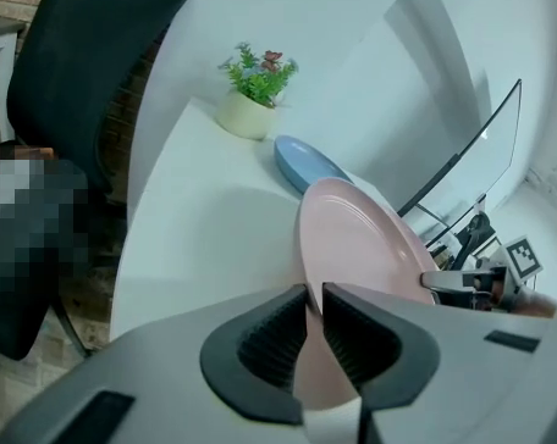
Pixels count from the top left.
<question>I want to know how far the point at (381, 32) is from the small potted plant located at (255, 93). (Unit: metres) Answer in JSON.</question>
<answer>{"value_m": 0.63}</answer>
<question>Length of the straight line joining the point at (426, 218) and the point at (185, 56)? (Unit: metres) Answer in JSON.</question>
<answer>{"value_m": 2.48}</answer>
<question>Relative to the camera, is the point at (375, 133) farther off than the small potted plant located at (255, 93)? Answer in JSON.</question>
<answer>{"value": true}</answer>
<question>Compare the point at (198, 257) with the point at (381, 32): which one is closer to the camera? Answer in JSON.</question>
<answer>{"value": "point at (198, 257)"}</answer>
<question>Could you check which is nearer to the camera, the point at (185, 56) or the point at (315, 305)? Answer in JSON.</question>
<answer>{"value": "point at (315, 305)"}</answer>
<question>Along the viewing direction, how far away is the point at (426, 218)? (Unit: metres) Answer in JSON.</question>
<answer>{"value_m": 1.76}</answer>
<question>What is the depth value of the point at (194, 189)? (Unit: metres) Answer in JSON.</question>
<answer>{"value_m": 0.21}</answer>
